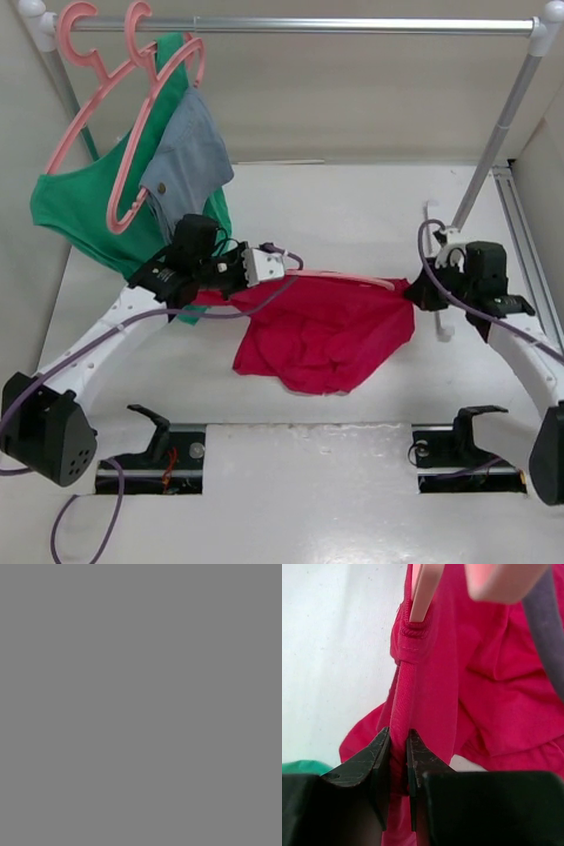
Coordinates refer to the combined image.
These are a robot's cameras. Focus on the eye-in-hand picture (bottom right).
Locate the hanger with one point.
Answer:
(423, 588)

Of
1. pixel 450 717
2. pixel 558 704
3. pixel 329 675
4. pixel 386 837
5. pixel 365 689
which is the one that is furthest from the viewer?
pixel 329 675

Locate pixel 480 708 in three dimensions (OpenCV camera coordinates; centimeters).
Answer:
(6.9, 0.5, 28.5)

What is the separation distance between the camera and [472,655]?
285 millimetres

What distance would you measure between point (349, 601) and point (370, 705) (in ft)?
0.616

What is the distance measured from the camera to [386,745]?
112mm

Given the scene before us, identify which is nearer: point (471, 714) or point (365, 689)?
point (471, 714)

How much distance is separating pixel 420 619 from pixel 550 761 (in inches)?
9.14

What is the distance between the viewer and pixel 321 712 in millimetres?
391

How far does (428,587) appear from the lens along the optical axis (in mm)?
104

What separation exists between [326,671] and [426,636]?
317 mm

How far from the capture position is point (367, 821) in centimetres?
6.4

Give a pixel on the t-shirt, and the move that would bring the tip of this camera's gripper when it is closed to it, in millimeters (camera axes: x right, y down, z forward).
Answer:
(494,681), offset (102, -46, 136)

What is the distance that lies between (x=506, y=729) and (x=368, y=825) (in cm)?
23.9

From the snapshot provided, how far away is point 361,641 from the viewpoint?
14.73 inches

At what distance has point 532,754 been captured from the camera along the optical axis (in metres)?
0.275

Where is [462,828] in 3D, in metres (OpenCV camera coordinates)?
(0.005, 0.016, 0.029)

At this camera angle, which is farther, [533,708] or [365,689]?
[365,689]

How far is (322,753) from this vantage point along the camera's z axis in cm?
38.3
